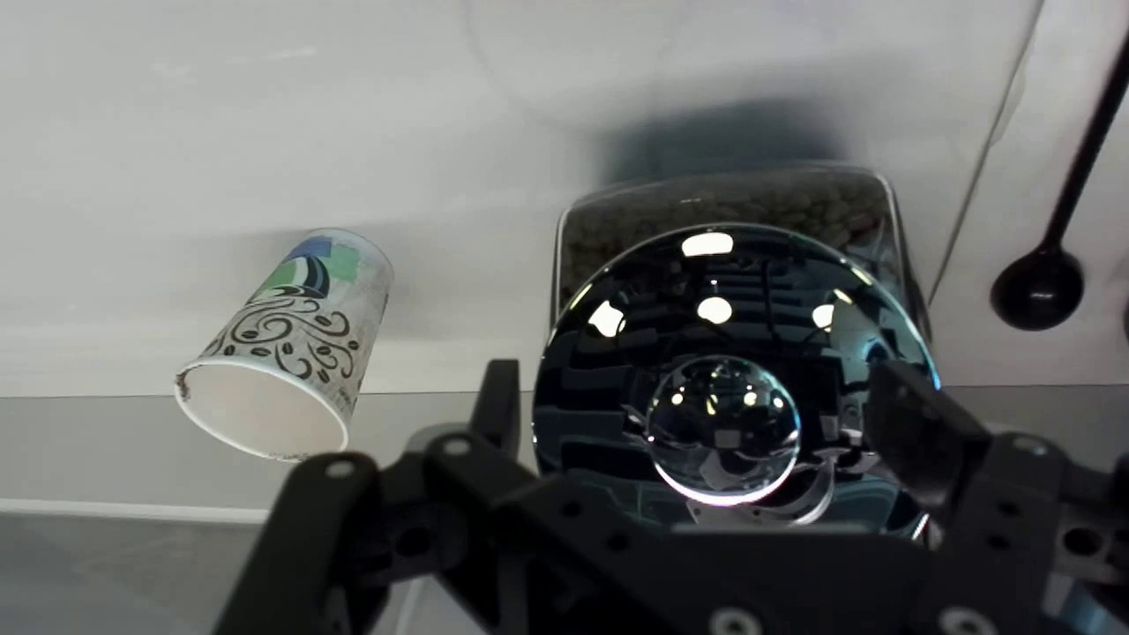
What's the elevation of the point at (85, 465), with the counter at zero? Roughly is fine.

Approx. 67 millimeters

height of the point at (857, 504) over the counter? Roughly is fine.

Approx. 174 millimeters

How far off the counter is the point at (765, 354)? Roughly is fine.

Approx. 144 millimeters

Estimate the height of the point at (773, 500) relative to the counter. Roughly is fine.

Approx. 176 millimeters

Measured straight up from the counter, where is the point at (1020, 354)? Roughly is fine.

Approx. 0 millimeters

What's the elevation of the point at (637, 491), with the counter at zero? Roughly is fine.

Approx. 174 millimeters

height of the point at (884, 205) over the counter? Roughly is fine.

Approx. 72 millimeters

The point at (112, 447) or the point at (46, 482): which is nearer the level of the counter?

The point at (112, 447)

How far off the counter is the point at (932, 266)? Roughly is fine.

Approx. 0 millimeters

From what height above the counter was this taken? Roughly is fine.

Approx. 275 millimeters

